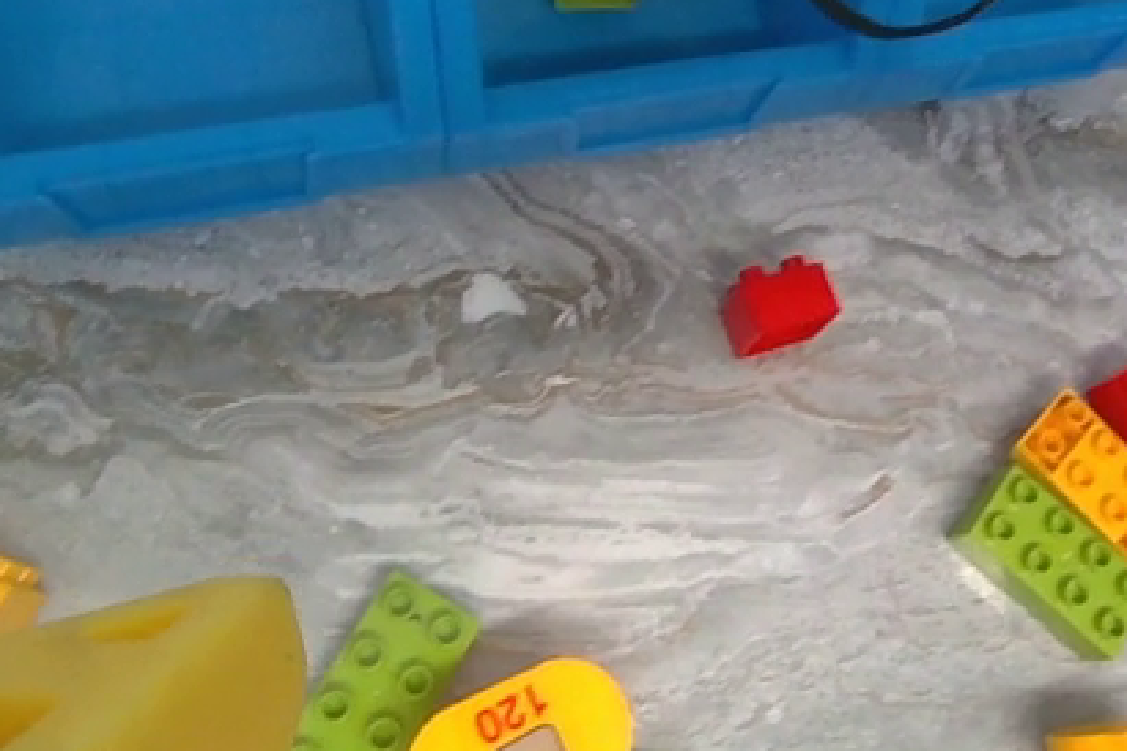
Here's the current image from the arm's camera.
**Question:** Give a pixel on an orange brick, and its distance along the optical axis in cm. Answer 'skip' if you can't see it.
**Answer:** x=1111, y=472, 37.9 cm

